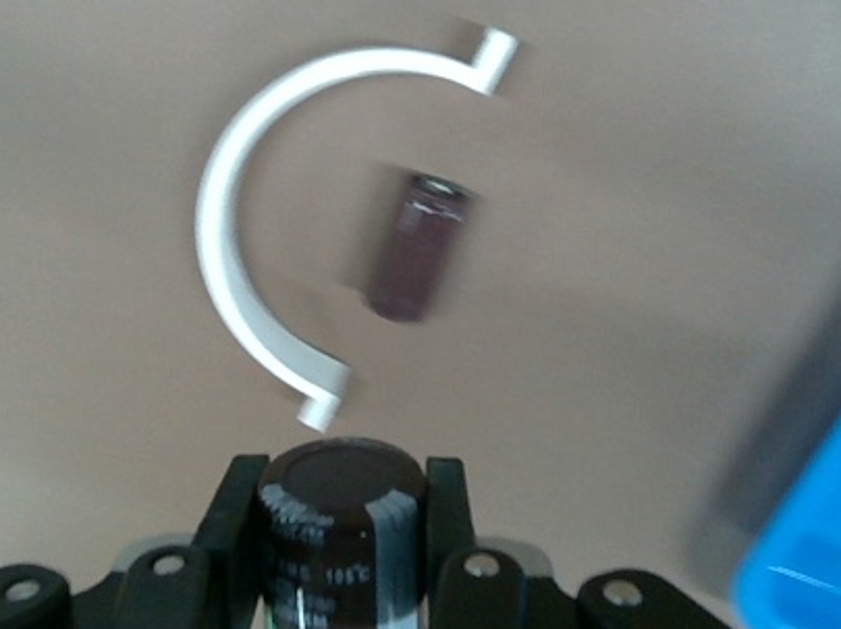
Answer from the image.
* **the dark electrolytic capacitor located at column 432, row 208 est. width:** 2.6 cm
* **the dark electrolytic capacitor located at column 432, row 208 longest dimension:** 6.5 cm
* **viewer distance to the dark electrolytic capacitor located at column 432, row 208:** 33.7 cm
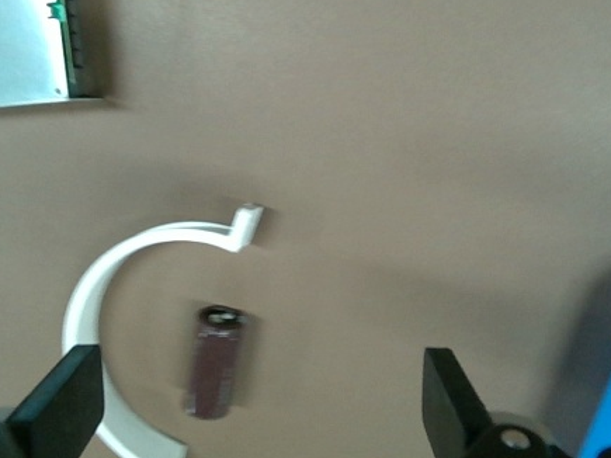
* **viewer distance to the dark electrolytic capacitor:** 31.8 cm
